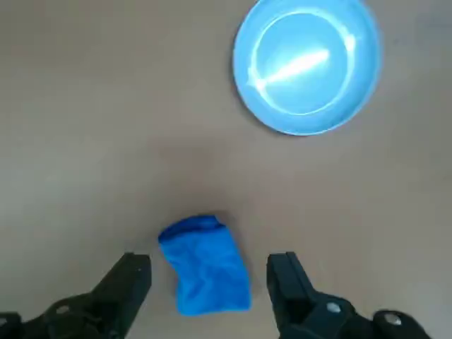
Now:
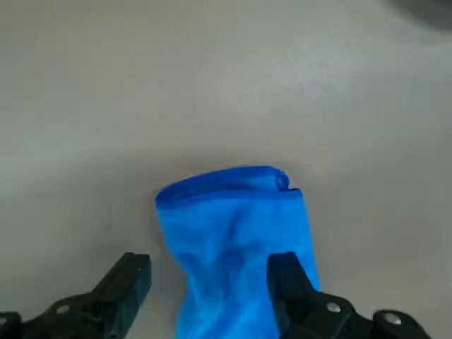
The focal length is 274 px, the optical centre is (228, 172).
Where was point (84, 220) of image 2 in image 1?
[126, 248]
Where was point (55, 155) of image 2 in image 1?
[108, 219]
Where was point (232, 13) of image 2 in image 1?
[182, 145]
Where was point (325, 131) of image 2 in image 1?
[237, 193]
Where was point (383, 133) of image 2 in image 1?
[267, 190]
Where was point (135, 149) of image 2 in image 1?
[145, 212]
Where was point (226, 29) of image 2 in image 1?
[180, 152]
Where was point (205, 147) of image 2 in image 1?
[178, 208]
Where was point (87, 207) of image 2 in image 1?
[126, 241]
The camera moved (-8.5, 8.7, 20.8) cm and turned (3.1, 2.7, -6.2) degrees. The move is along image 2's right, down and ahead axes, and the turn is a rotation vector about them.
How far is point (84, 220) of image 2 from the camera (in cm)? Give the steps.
Same point in image 1: (126, 248)
Lens distortion: small
Without the rotation = (126, 248) rotated by (-3.1, -2.7, 6.2) degrees = (101, 253)
Shift in y = 253 - 220 = 33 px
Pixels from centre = 253 - 172 = 81 px
Depth = (focal length · move down - pixels from centre · move ahead) / shift = (274 · 8.7 - 81 · 20.8) / 33 = (2383.8 - 1684.8) / 33 = 699 / 33 = 21.2 cm
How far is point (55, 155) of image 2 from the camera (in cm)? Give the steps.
Same point in image 1: (108, 219)
Lens distortion: small
Without the rotation = (108, 219) rotated by (-3.1, -2.7, 6.2) degrees = (86, 221)
Shift in y = 221 - 155 = 66 px
Pixels from centre = 221 - 172 = 49 px
Depth = (focal length · move down - pixels from centre · move ahead) / shift = (274 · 8.7 - 49 · 20.8) / 66 = (2383.8 - 1019.2) / 66 = 1364.6 / 66 = 20.7 cm
